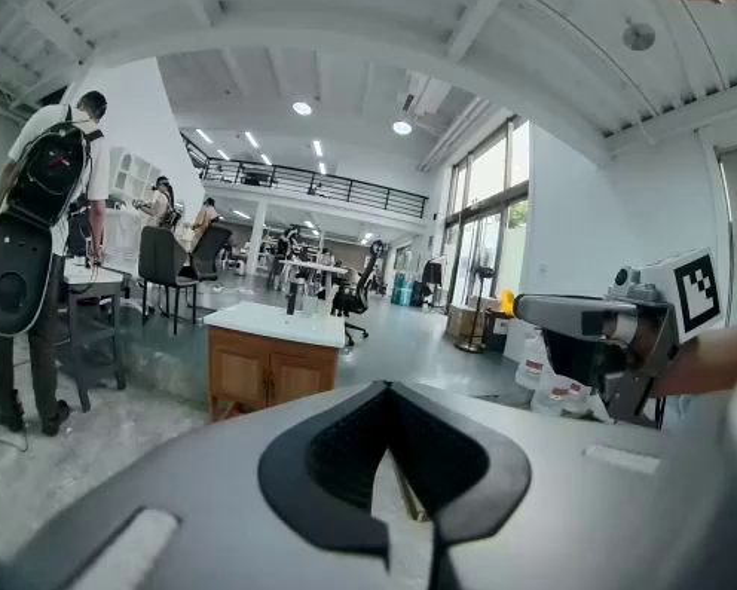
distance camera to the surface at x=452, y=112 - 4.28m
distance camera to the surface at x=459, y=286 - 4.82m
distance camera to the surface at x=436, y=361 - 2.20m
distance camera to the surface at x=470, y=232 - 4.63m
